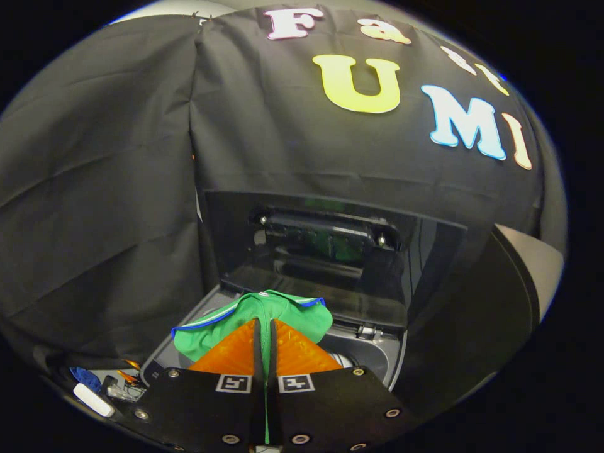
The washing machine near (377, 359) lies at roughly 24.7 centimetres from the camera.
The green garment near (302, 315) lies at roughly 14.8 centimetres from the camera.
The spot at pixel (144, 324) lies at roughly 52.7 centimetres from the camera.
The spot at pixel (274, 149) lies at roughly 67.9 centimetres from the camera.
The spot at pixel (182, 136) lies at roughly 56.7 centimetres from the camera.
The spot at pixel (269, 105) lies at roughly 60.9 centimetres from the camera.
